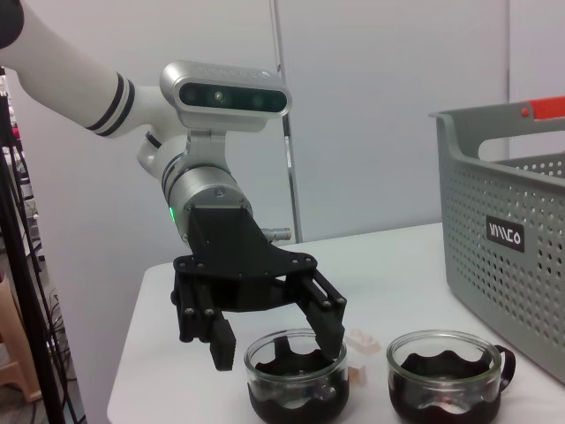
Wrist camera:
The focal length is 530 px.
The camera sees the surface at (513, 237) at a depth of 44.1 cm.
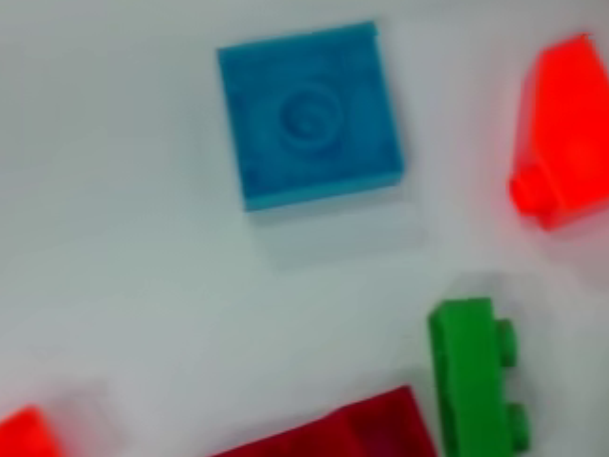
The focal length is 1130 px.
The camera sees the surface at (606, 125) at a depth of 22.5 cm.
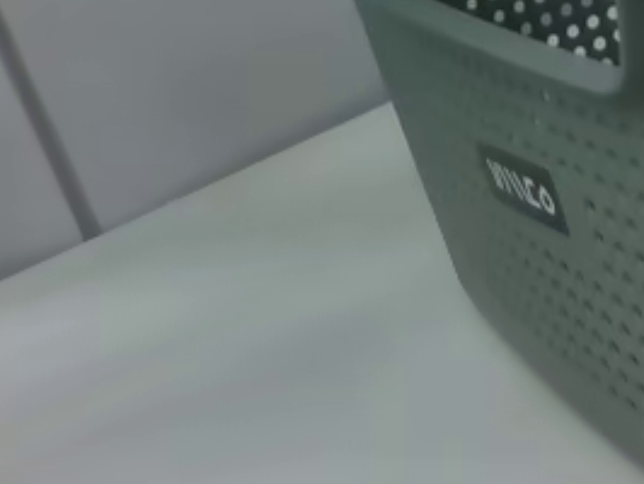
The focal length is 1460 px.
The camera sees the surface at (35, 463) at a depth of 64.3 cm.
